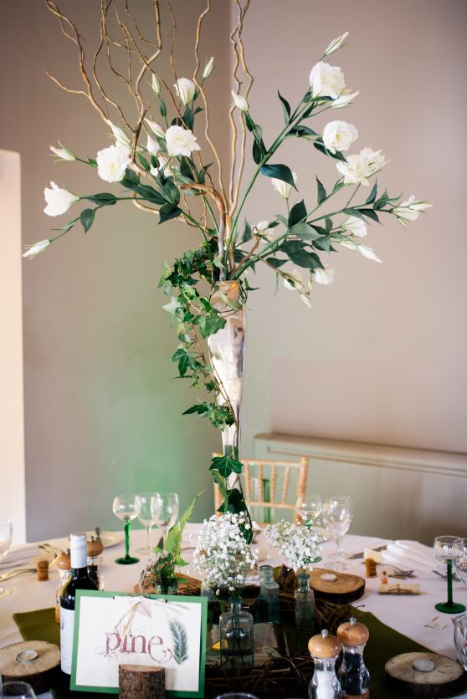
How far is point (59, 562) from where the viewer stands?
186 cm

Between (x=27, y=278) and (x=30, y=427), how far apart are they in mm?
645

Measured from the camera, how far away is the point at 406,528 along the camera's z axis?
133 inches

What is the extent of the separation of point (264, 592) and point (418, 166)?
2.37m

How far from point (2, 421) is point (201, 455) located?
3.77 feet

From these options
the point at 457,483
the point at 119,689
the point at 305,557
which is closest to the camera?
the point at 119,689

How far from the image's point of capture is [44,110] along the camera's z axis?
10.7ft

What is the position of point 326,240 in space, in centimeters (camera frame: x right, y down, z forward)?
(20, -23, 160)

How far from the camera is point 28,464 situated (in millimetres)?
3268

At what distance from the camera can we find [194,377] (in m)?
1.59

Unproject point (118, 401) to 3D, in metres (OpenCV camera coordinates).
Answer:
(-0.55, 0.25, 3.63)

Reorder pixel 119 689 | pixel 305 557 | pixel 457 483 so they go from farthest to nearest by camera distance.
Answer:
pixel 457 483, pixel 305 557, pixel 119 689

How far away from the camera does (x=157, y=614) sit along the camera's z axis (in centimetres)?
131

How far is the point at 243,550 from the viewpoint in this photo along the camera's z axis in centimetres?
146

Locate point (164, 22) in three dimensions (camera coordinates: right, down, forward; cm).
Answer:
(-35, -164, 374)

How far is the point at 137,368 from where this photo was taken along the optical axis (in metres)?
3.70

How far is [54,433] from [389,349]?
1579 millimetres

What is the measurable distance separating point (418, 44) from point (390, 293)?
114cm

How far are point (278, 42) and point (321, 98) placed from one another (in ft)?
8.25

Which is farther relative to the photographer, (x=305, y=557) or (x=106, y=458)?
(x=106, y=458)

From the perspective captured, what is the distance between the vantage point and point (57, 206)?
1612mm

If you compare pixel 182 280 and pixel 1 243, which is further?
pixel 1 243
